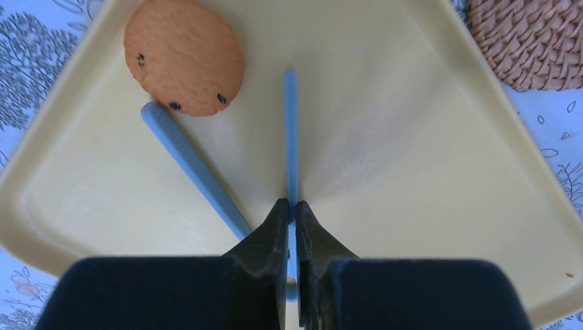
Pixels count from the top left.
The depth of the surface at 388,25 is 11.1 cm.
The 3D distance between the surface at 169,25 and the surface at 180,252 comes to 12.2 cm.
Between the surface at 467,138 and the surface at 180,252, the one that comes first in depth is the surface at 467,138.
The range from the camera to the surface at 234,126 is 13.1 cm.
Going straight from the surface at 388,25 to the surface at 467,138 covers 6.7 cm.
